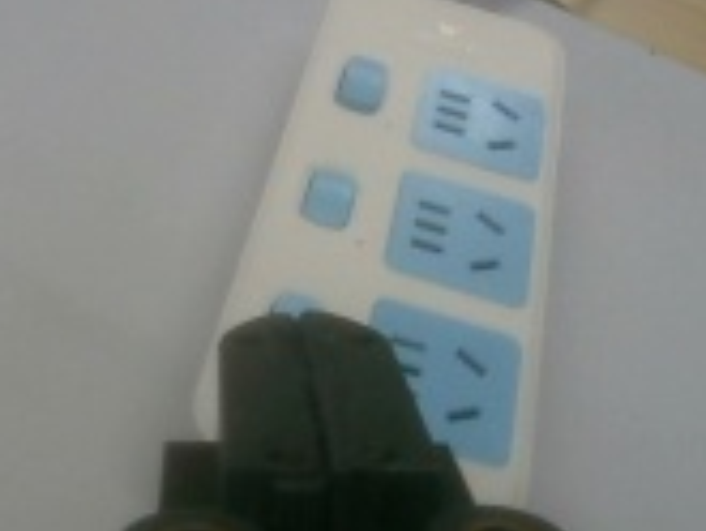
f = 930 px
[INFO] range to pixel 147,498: 20.0 centimetres.
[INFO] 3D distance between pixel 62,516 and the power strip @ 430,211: 11.3 centimetres.
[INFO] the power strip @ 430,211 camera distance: 23.4 centimetres.
